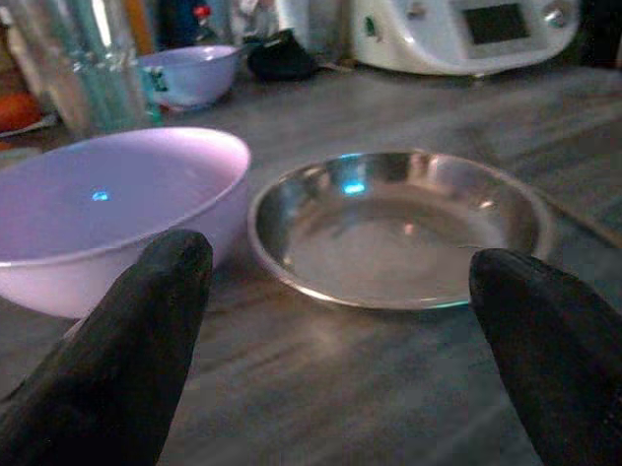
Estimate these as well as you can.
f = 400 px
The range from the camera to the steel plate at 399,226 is 0.246 metres.
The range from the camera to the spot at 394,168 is 0.272 metres.
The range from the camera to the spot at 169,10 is 0.557 metres.
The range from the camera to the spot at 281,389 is 0.160 metres.
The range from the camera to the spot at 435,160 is 0.263 metres.
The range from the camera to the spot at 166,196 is 0.247 metres.
